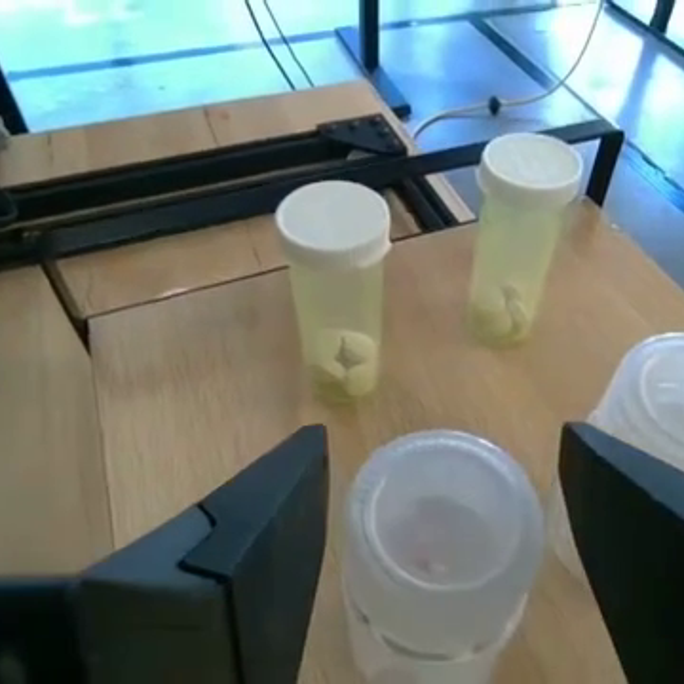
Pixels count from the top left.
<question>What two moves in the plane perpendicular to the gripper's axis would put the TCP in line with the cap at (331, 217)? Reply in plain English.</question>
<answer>The in-plane displacement from the gripper axis to the cap at (331, 217) amounts to 2.6 centimeters to the left and 3.2 centimeters up.</answer>
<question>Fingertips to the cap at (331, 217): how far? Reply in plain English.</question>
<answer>The fingertips are 6.5 centimeters from the cap at (331, 217).</answer>
